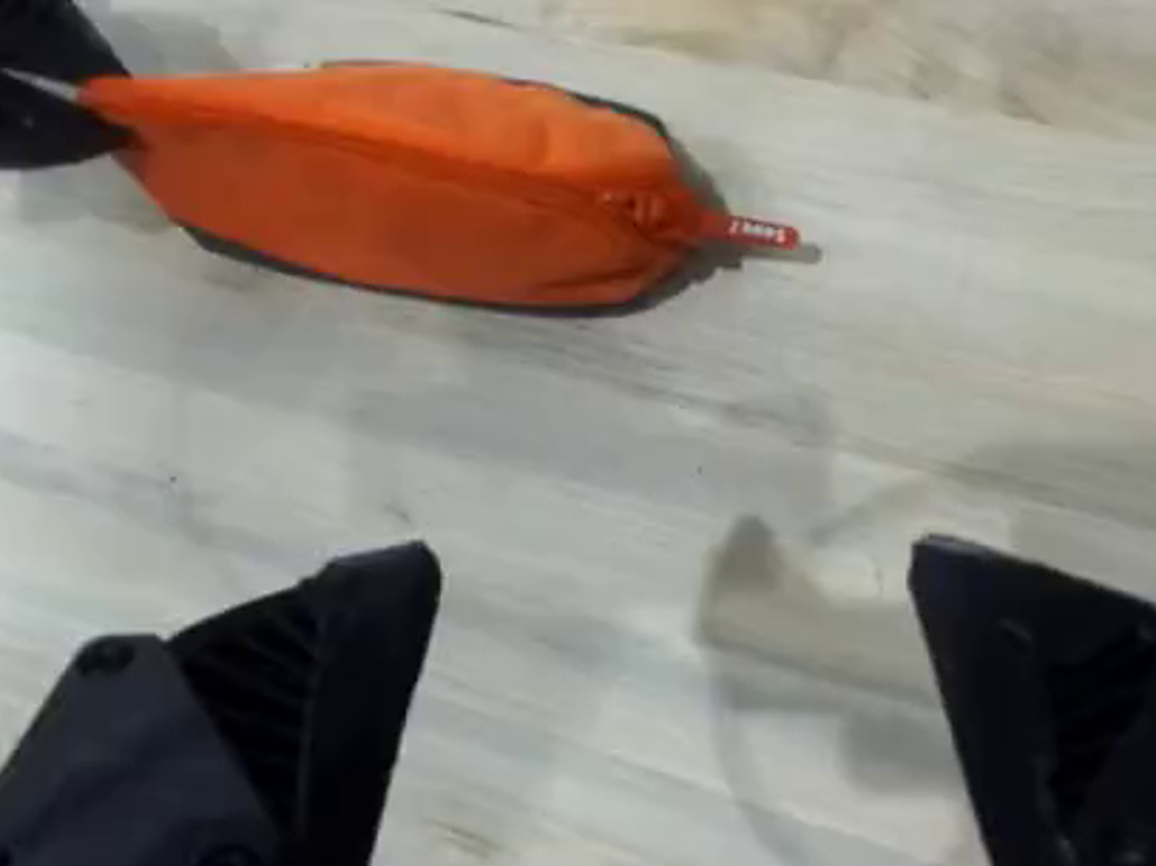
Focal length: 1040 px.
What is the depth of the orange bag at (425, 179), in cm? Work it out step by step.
Real size ≈ 24.6 cm
Edges: (135, 135), (797, 237)
Size in the image = sqrt((797 - 135)^2 + (237 - 135)^2) = 670 px
Distance from the camera = focal length * real size / size in the image = 1040 * 24.6 / 670 = 38.2 cm
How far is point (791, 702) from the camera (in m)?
0.411
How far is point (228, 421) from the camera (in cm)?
46.3
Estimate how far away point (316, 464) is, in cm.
45.4
